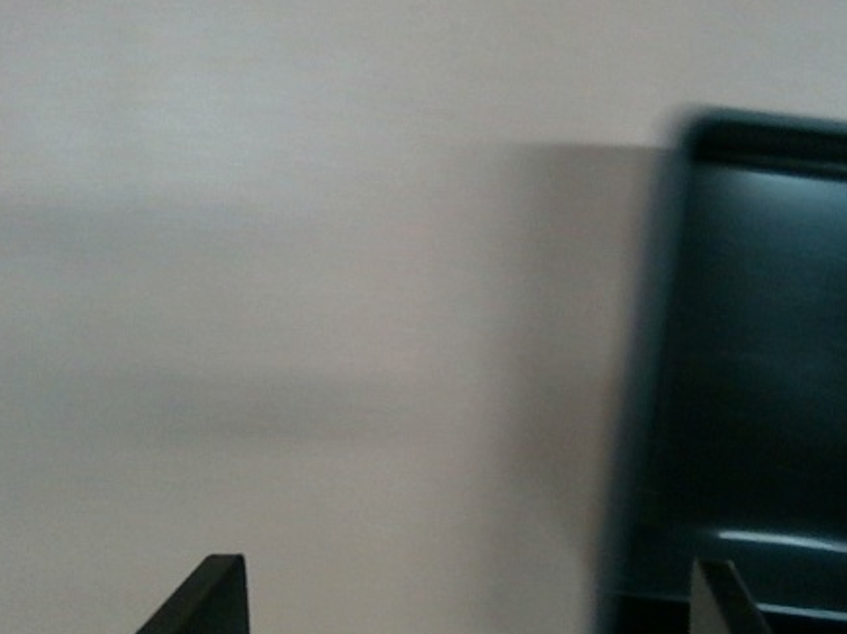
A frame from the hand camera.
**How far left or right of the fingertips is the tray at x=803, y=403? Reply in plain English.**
With respect to the gripper tips, the lateral displacement of the tray at x=803, y=403 is 14.7 centimeters to the right.

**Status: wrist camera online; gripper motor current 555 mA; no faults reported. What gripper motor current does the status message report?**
555 mA

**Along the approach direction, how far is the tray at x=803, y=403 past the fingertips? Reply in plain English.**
Along the tool axis, the tray at x=803, y=403 sits beyond the tool tip by 19.7 centimeters.

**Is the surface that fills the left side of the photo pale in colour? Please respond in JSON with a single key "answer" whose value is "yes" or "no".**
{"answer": "yes"}

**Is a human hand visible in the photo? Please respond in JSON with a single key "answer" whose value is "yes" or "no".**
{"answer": "no"}

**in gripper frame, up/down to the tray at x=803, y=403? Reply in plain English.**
On the wrist cam picture, the tray at x=803, y=403 is away from where the fingers aim, vertically, by 0.2 centimeters up.

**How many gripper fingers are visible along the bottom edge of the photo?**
Two gripper fingers.

